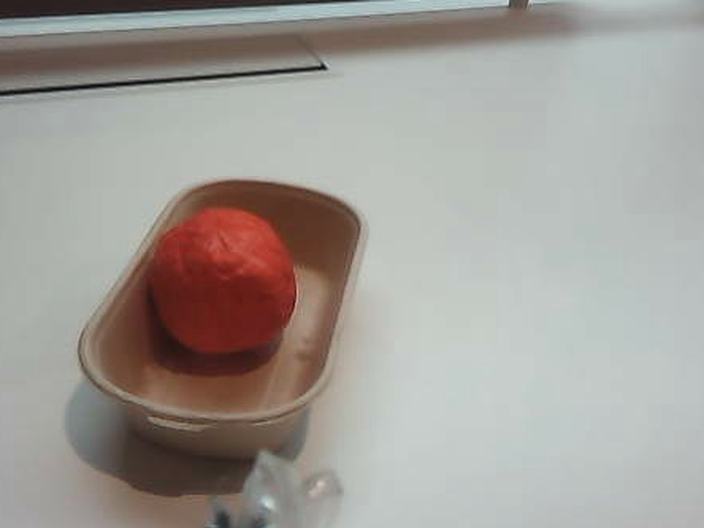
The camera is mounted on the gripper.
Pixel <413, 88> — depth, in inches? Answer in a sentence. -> In this image, the depth of pixel <413, 88> is roughly 27 inches.
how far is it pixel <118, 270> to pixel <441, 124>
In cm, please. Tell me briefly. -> Straight-line distance, pixel <118, 270> to pixel <441, 124>: 33 centimetres.
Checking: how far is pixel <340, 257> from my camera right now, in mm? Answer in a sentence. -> Pixel <340, 257> has a depth from the camera of 426 millimetres.
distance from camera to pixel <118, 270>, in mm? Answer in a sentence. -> From the lens, pixel <118, 270> is about 431 millimetres away.
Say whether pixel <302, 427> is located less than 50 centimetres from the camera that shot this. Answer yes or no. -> yes
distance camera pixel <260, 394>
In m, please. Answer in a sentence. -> Along the camera's viewing axis, pixel <260, 394> is 0.36 metres out.
